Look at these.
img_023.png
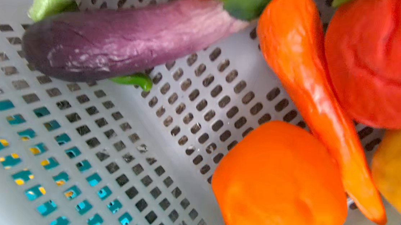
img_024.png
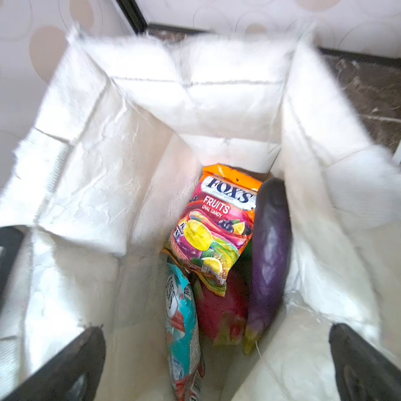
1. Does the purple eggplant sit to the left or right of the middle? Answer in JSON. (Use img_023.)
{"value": "left"}
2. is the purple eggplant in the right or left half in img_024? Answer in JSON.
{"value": "right"}
